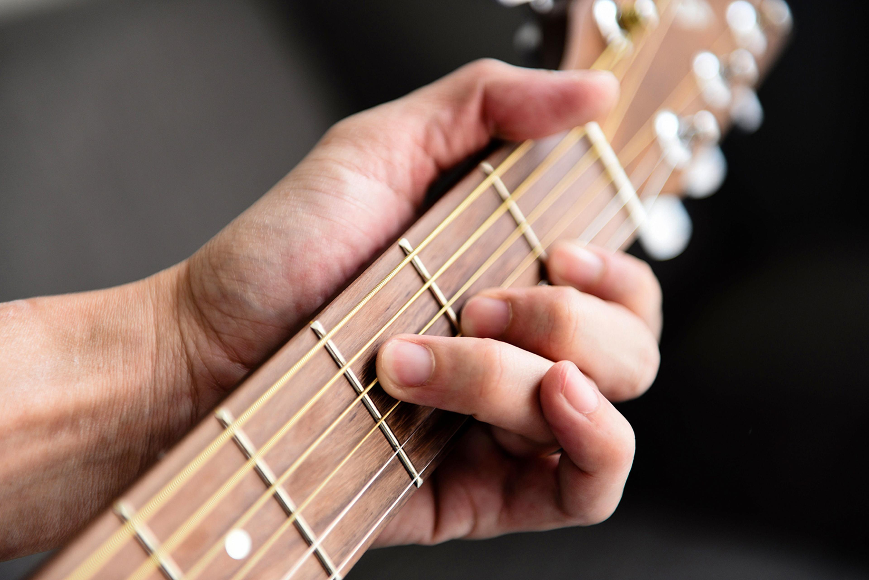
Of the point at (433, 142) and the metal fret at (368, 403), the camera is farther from the point at (433, 142).
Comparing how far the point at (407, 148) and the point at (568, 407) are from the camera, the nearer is the point at (568, 407).
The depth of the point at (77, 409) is 183 mm.
